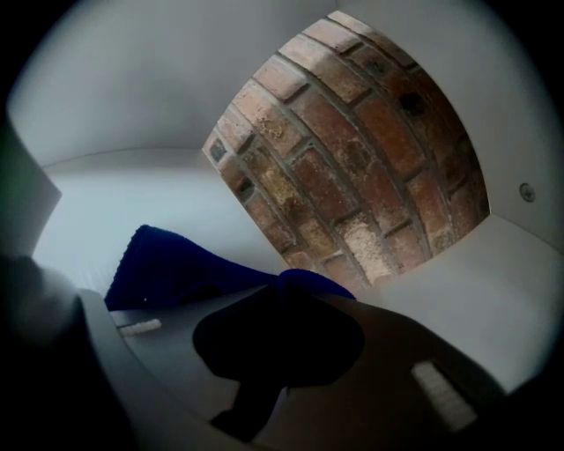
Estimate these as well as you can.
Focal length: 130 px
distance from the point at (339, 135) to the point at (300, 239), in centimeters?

~17.6 cm

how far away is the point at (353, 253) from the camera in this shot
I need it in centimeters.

~20.2 cm

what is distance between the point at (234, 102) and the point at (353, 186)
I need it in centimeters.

~25.5 cm

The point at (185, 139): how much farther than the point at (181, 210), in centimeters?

~2.0 cm

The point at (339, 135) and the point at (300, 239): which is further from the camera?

the point at (300, 239)

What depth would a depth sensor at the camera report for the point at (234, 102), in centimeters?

~18.8 cm

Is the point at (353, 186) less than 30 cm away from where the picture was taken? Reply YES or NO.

YES

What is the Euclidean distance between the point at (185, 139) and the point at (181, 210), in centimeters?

~8.9 cm

